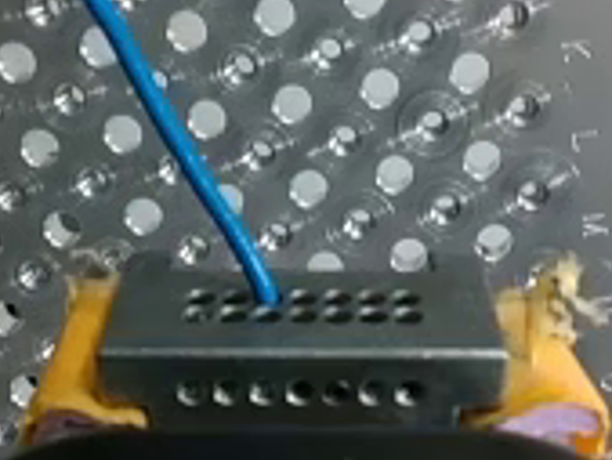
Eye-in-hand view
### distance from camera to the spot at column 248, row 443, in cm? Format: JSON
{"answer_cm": 8.6}

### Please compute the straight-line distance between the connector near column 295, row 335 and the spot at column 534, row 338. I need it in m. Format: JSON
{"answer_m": 0.029}

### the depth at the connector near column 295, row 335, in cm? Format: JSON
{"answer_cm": 12.4}

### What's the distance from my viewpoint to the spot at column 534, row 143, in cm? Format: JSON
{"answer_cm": 24.5}

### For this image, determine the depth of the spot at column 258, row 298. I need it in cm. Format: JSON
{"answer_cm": 12.9}

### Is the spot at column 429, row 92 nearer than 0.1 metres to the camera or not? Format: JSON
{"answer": false}

